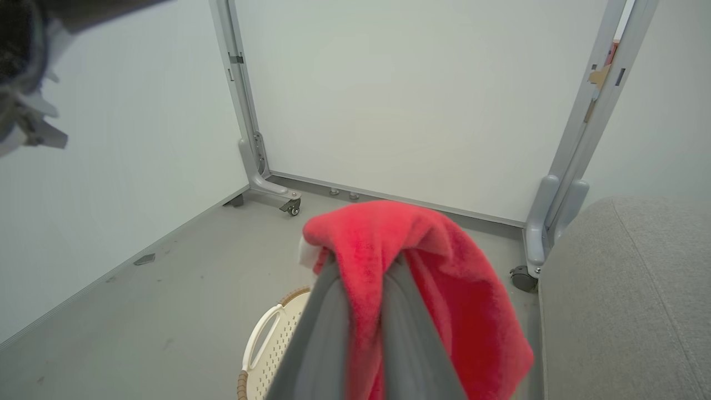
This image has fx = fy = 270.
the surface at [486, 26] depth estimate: 608 millimetres
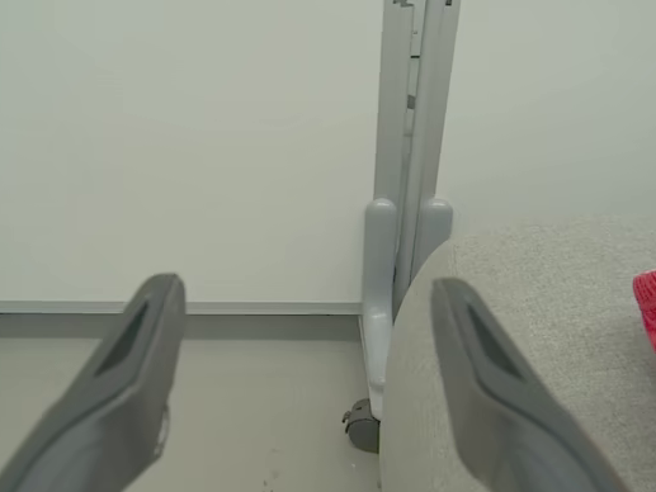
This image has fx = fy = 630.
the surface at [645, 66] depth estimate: 706 millimetres
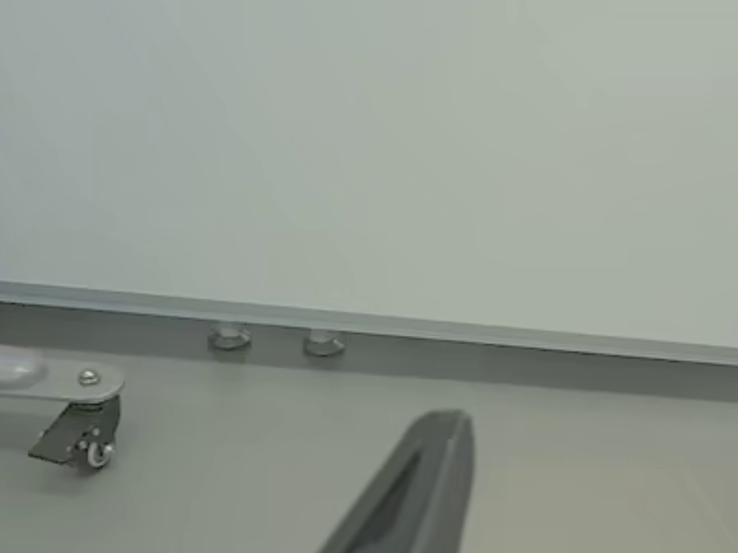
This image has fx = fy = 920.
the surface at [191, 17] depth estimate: 755 millimetres
